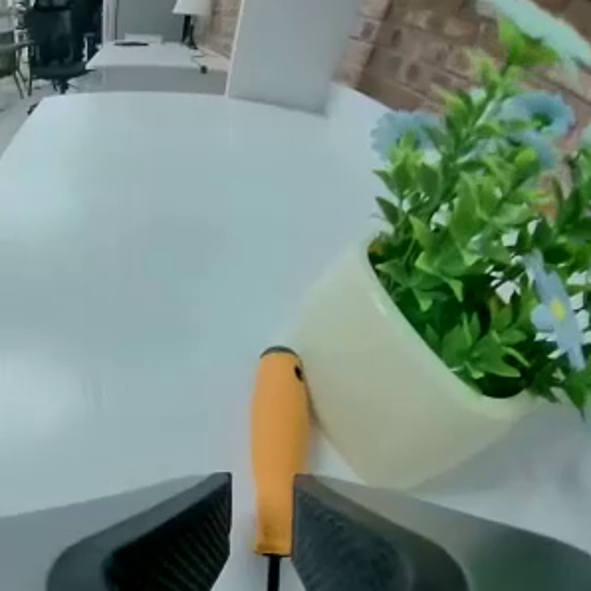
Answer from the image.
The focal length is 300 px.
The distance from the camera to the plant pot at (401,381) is 105 millimetres.
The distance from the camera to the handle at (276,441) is 128 millimetres.
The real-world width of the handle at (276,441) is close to 25 millimetres.
